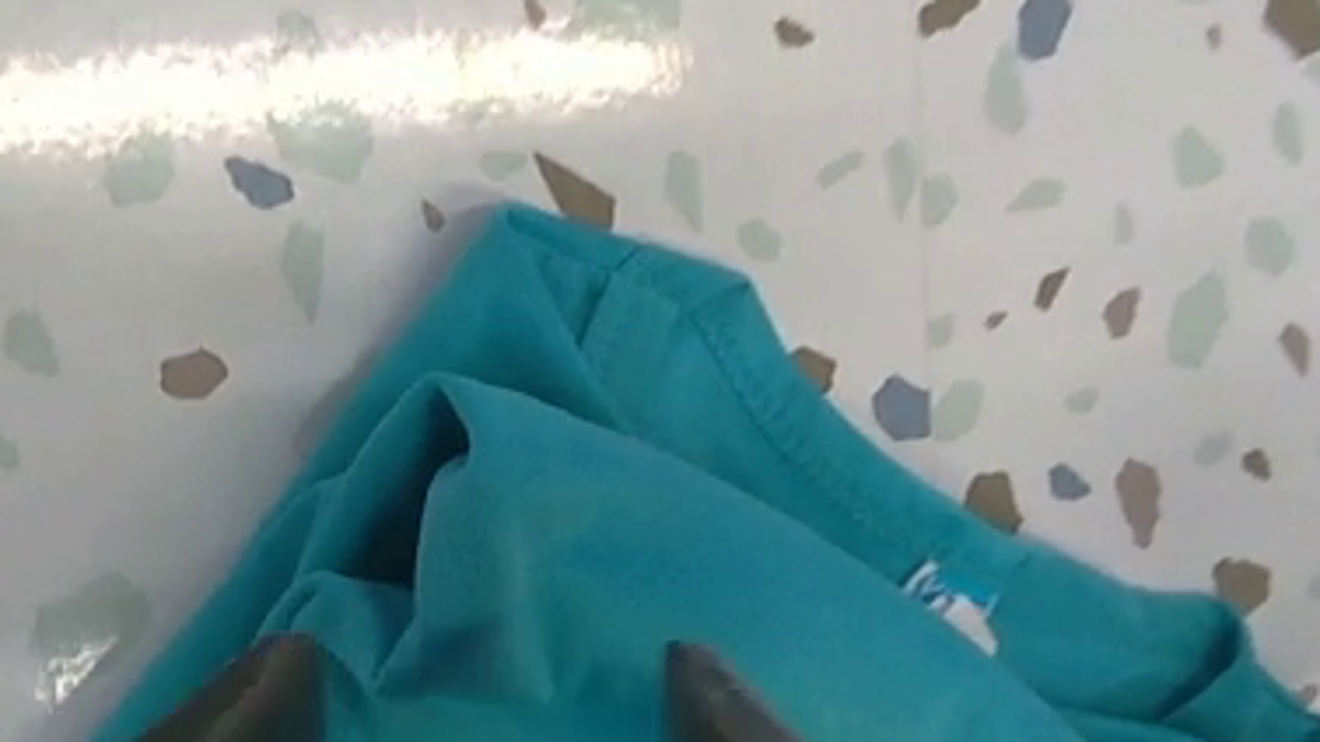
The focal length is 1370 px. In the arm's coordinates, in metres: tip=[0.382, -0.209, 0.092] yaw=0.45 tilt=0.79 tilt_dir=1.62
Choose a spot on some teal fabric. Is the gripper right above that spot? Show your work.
Teal fabric: at (589, 470)
Spot straight below the gripper: (409, 605)
Error right in the picture ≈ 0.027 m
Error up in the picture ≈ 0.016 m
Picture right, in the arm's axes = (cos(yaw), sin(yaw)) = (cos(0.45), sin(0.45)) = (0.900, 0.435)
Picture up, in the arm's axes = (-sin(yaw), cos(yaw)) = (-0.435, 0.900)
Move = error right · picture right + error up · picture up = 0.027 · (0.900, 0.435) + 0.016 · (-0.435, 0.900) = (0.017, 0.026) m
New position = tip + move = (0.382, -0.209) + (0.017, 0.026) = (0.399, -0.183) m
Length of the move = √(0.017² + 0.026²) = 0.031 m
Lined up (within 0.02 m)? 0.031 ≥ 0.02, so no
